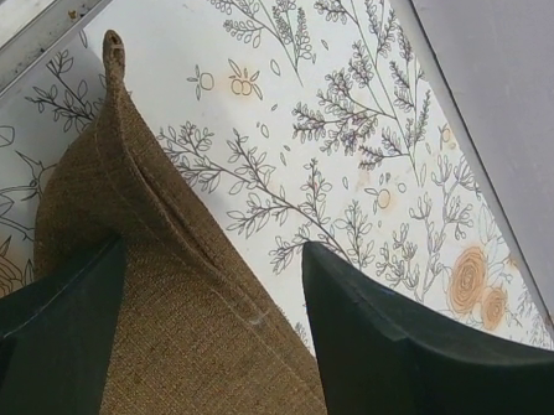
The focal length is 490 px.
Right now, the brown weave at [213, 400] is 6.8 cm from the gripper tips.
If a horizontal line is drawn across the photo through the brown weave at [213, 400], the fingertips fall above it.
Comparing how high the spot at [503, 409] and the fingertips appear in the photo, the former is lower.
